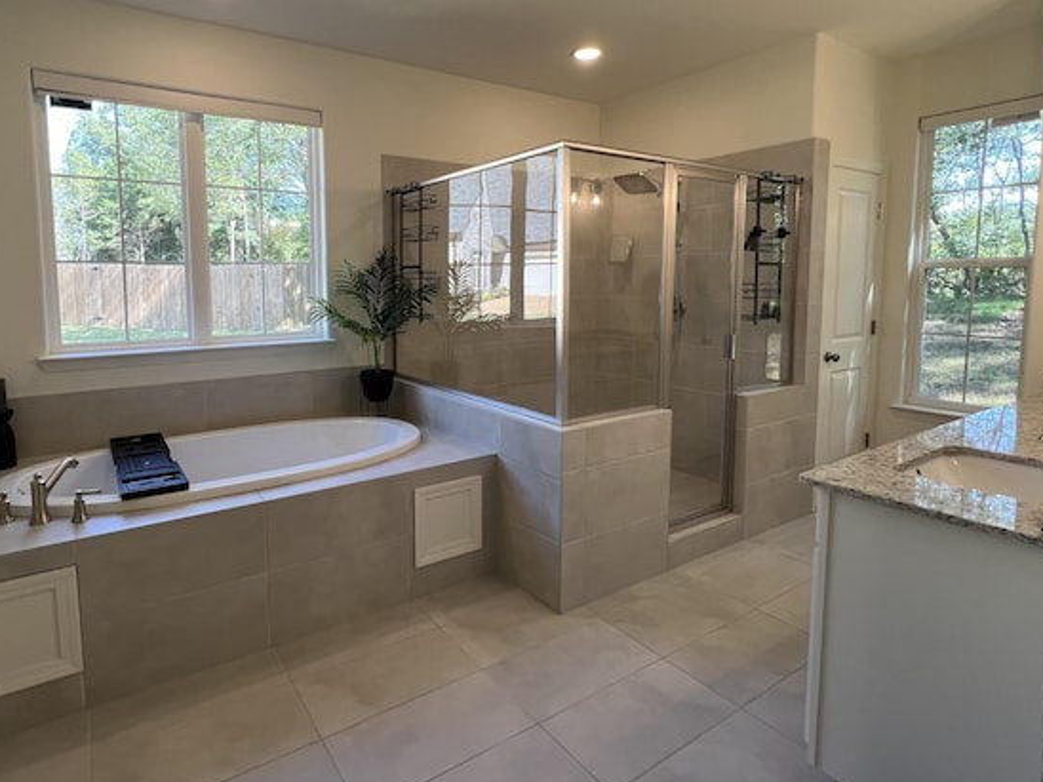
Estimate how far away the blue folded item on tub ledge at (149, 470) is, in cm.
241.4
